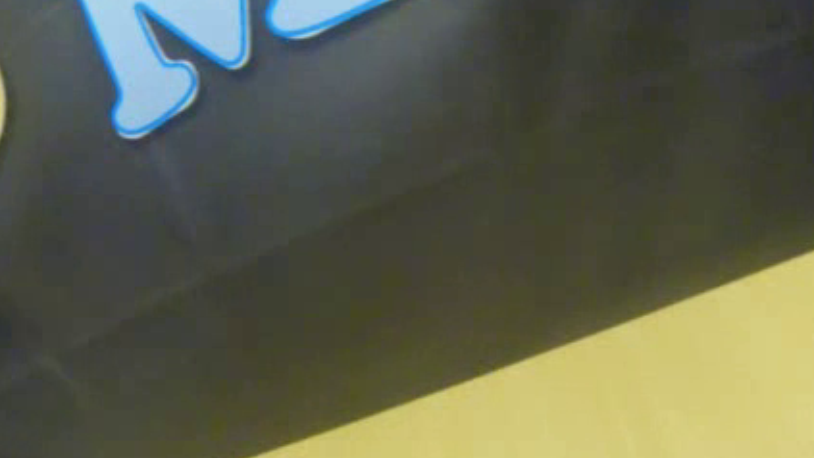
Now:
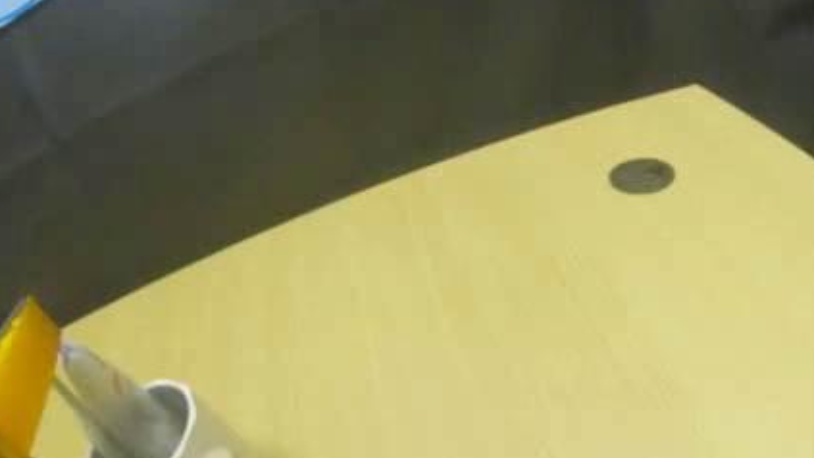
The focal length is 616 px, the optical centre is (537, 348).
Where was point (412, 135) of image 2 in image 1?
[602, 281]
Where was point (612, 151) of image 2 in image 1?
[812, 305]
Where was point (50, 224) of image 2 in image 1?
[204, 357]
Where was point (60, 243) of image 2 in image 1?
[215, 377]
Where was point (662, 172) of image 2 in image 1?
out of view
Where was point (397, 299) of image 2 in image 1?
out of view
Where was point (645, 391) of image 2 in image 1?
out of view
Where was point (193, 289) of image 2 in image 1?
[369, 446]
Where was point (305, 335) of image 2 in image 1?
out of view
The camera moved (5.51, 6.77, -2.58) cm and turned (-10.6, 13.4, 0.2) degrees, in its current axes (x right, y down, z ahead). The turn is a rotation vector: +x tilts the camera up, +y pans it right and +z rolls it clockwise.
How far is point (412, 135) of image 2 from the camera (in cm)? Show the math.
Match in image 1: (602, 281)
Lens distortion: too large to triangulate
Estimated depth ≈ 60.0 cm
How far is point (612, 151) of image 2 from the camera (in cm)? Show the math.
Match in image 1: (812, 305)
Lens distortion: too large to triangulate
Estimated depth ≈ 52.9 cm
